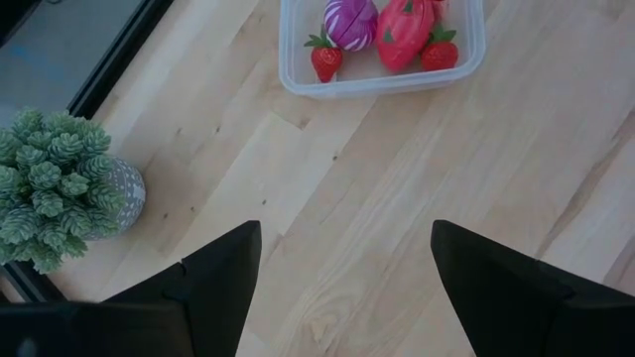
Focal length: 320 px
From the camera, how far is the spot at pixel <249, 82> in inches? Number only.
14.2
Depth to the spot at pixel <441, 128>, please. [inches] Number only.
11.8
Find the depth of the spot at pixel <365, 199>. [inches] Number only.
12.0
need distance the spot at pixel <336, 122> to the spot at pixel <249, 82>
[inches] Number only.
4.5
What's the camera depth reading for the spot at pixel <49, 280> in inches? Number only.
14.9
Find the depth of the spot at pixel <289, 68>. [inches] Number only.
11.6
